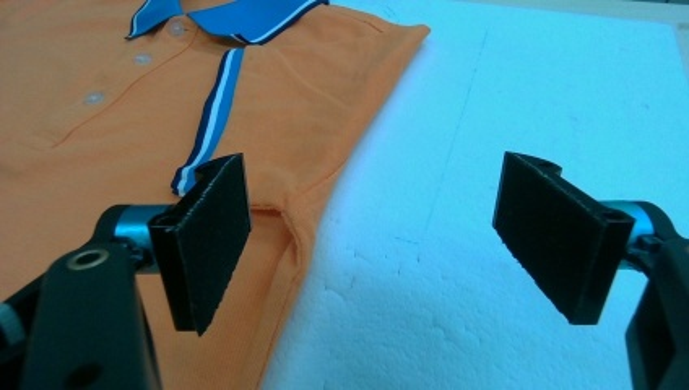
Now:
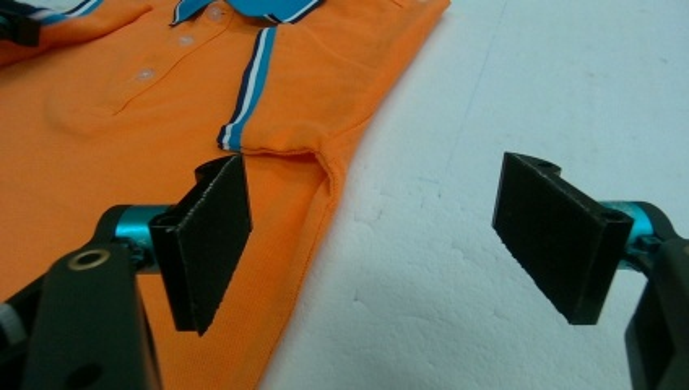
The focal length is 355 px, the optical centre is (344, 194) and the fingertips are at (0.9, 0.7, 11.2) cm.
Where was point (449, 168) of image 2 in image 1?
[429, 226]
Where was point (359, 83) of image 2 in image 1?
[333, 123]
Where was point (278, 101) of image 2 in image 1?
[243, 139]
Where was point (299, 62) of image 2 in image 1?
[268, 92]
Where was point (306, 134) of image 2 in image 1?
[272, 185]
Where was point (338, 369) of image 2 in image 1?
out of view
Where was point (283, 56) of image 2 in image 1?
[250, 83]
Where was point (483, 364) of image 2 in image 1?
out of view
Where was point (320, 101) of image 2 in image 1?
[289, 142]
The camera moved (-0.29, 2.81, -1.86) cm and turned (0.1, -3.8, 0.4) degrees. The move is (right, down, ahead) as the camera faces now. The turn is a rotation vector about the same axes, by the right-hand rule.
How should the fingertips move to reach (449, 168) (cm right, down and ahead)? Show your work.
Same point in image 1: (429, 226)
Lens distortion: small
With the camera's turn undone = (429, 226) rotated by (-0.1, 3.8, -0.4) degrees = (455, 227)
Disparity in y = 227 - 168 = 59 px
Pixels from centre = 227 - 194 = 33 px
Depth = (focal length * move down - pixels from centre * move ahead) / disparity = (355 * 2.81 - 33 * (-1.86)) / 59 = (997.55 - (-61.38)) / 59 = 1058.93 / 59 = 17.9 cm
Right of the camera = (x - centre x) * depth / focal length = (449 - 344) * 17.9 / 355 = 5.3 cm
Down from the camera = (y - centre y) * depth / focal length = (168 - 194) * 17.9 / 355 = -1.3 cm
Offset = (right, down, depth) - fingertips = (5.3, -1.3, 17.9) - (0.9, 0.7, 11.2) = (4.4, -2.0, 6.7) cm
Between the fingers? no
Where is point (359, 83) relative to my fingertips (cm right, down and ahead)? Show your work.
Same point in image 1: (333, 123)
Lens distortion: small
With the camera's turn undone = (333, 123) rotated by (-0.1, 3.8, -0.4) degrees = (356, 124)
Disparity in y = 124 - 83 = 41 px
Pixels from centre = 124 - 194 = -70 px
Depth = (focal length * move down - pixels from centre * move ahead) / disparity = (355 * 2.81 - (-70) * (-1.86)) / 41 = (997.55 - 130.2) / 41 = 867.35 / 41 = 21.2 cm
Right of the camera = (x - centre x) * depth / focal length = (359 - 344) * 21.2 / 355 = 0.9 cm
Down from the camera = (y - centre y) * depth / focal length = (83 - 194) * 21.2 / 355 = -6.6 cm
Offset = (right, down, depth) - fingertips = (0.9, -6.6, 21.2) - (0.9, 0.7, 11.2) = (0.0, -7.3, 10.0) cm
Between the fingers? no
